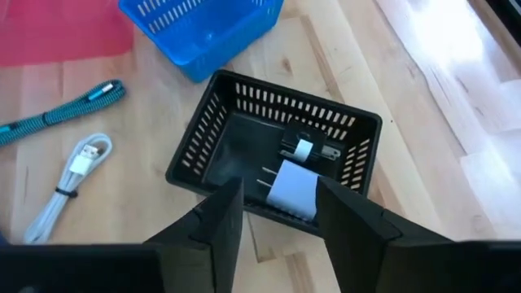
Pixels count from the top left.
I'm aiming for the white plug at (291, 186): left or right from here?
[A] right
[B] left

A

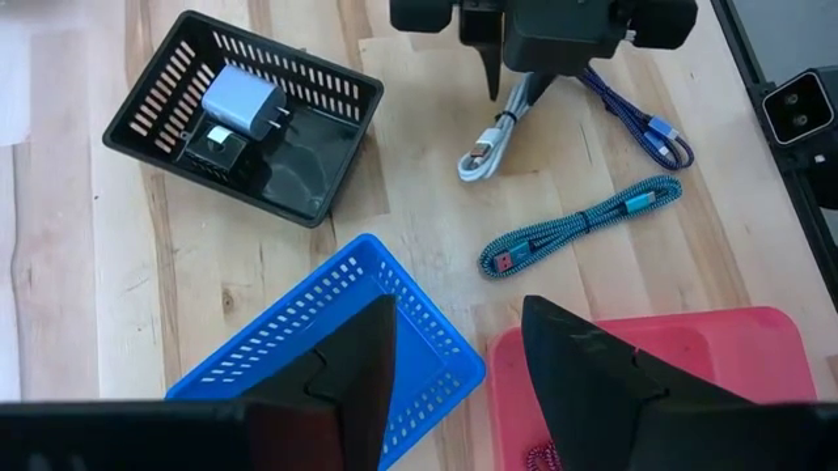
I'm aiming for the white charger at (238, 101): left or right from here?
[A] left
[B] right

A

